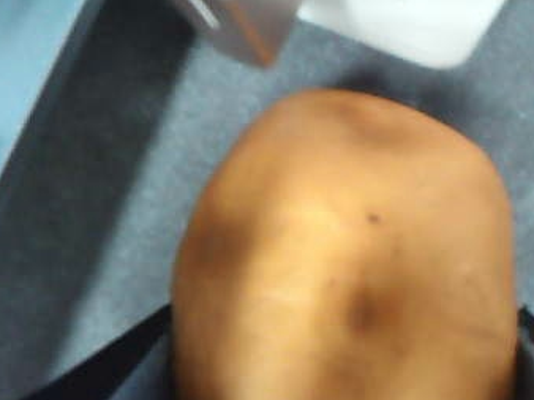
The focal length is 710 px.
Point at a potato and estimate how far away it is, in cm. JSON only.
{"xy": [345, 282], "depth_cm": 10.1}
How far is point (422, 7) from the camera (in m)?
0.107
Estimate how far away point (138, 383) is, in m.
0.102
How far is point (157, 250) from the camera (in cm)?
16.1
